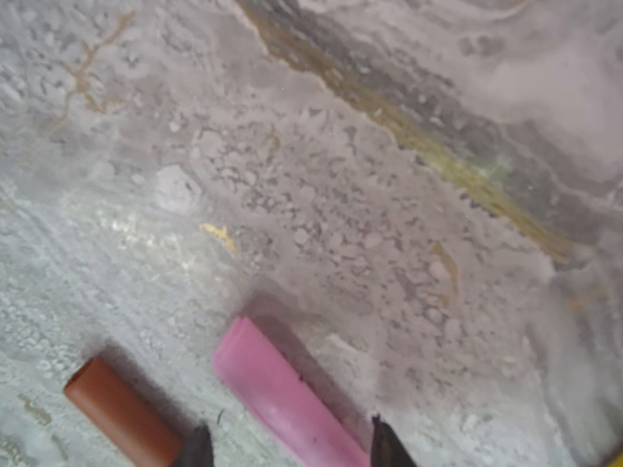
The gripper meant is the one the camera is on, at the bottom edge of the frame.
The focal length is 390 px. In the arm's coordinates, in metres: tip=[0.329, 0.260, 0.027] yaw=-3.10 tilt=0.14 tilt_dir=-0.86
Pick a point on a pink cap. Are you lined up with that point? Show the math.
Pink cap: pixel (289, 414)
Going straight down, the gripper lands at: (285, 437)
Error right in the picture ~ 0.001 m
Error up in the picture ~ 0.007 m
Picture right, in the arm's axes = (cos(yaw), sin(yaw)) = (cos(-3.10), sin(-3.10)) = (-0.999, -0.042)
Picture up, in the arm's axes = (-sin(yaw), cos(yaw)) = (0.042, -0.999)
Move = error right * picture right + error up * picture up = 0.001 * (-0.999, -0.042) + 0.007 * (0.042, -0.999) = (-0.001, -0.007) m
Target = tip + move = (0.329, 0.260) + (-0.001, -0.007) = (0.328, 0.253) m
Distance to move = sqrt((-0.001)**2 + (-0.007)**2) = 0.007 m
Lined up (within 0.02 m)? 0.007 < 0.02, so yes
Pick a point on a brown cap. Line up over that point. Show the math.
Brown cap: pixel (122, 414)
Going straight down, the gripper lands at: (285, 437)
Error right in the picture ~ -0.043 m
Error up in the picture ~ 0.001 m
Picture right, in the arm's axes = (cos(yaw), sin(yaw)) = (cos(-3.10), sin(-3.10)) = (-0.999, -0.042)
Picture up, in the arm's axes = (-sin(yaw), cos(yaw)) = (0.042, -0.999)
Move = error right * picture right + error up * picture up = -0.043 * (-0.999, -0.042) + 0.001 * (0.042, -0.999) = (0.043, 0.001) m
Target = tip + move = (0.329, 0.260) + (0.043, 0.001) = (0.372, 0.261) m
Distance to move = sqrt(0.043**2 + 0.001**2) = 0.043 m
Lined up to begin with (within 0.02 m)? 0.043 >= 0.02, so no
